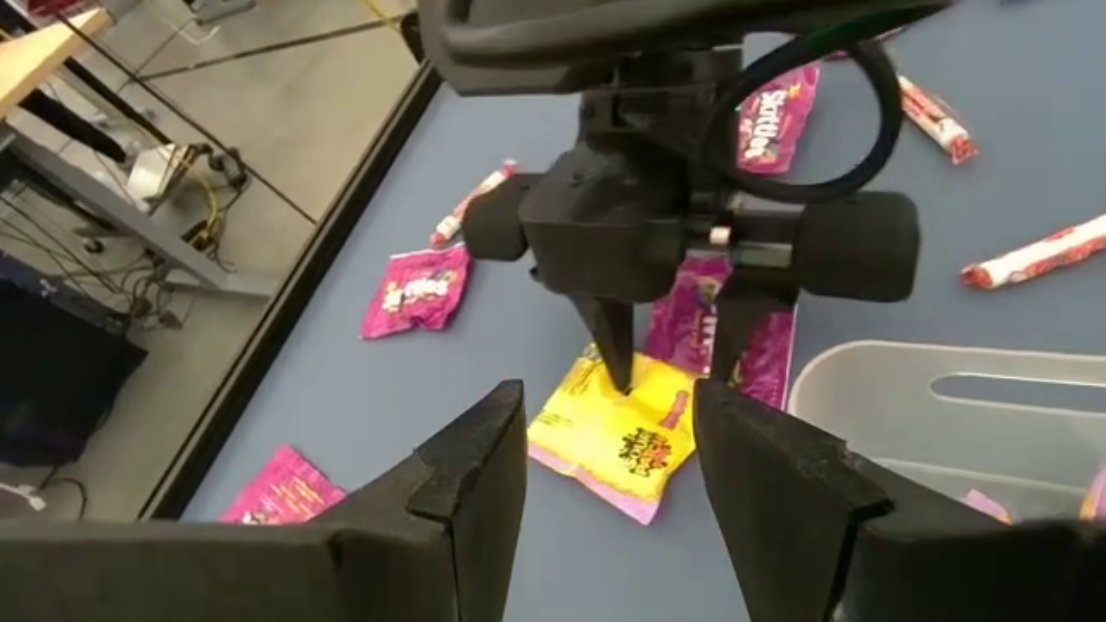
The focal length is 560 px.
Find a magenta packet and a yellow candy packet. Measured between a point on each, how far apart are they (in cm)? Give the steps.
Magenta packet: at (417, 299), depth ≈ 38.1 cm
Yellow candy packet: at (609, 437), depth ≈ 27.4 cm
Difference across the image ≈ 13.9 cm
Depth difference = 38.1 - 27.4 = 10.7 cm
Straight-line distance = sqrt(difference across the image^2 + depth difference^2) = sqrt(13.9^2 + 10.7^2) = 17.5 cm
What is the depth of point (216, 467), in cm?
38.1
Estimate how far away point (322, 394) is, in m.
0.380
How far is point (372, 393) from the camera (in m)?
0.362
